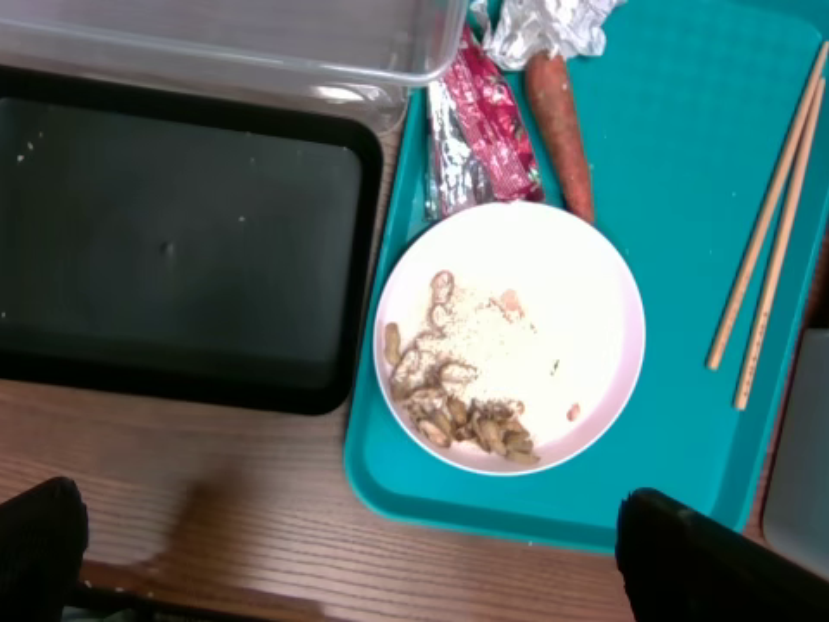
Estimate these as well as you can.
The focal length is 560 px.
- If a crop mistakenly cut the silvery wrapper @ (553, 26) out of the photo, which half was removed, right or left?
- right
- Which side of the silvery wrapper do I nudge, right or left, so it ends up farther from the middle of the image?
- left
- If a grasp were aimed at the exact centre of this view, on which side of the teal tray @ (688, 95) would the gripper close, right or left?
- left
